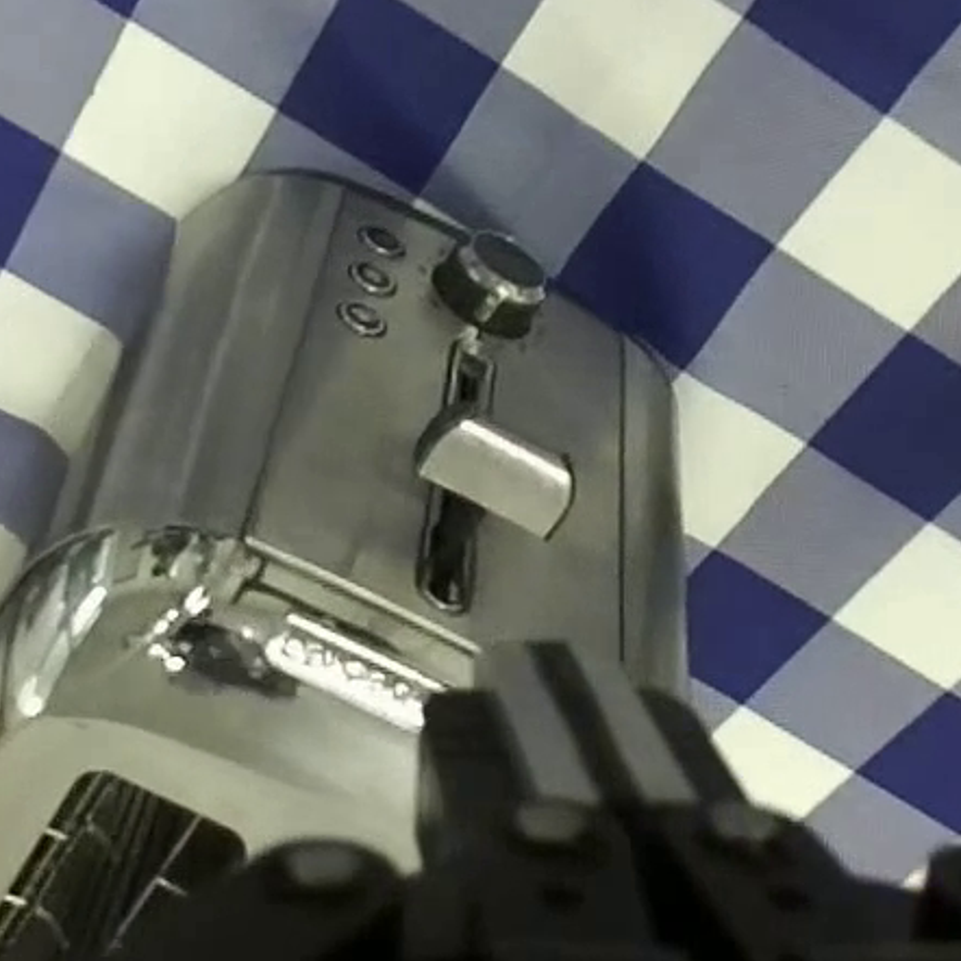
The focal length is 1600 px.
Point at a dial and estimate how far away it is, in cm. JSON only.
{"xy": [494, 285], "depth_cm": 37.5}
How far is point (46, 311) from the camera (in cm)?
46.2
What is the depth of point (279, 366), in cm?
33.4
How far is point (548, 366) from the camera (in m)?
0.379
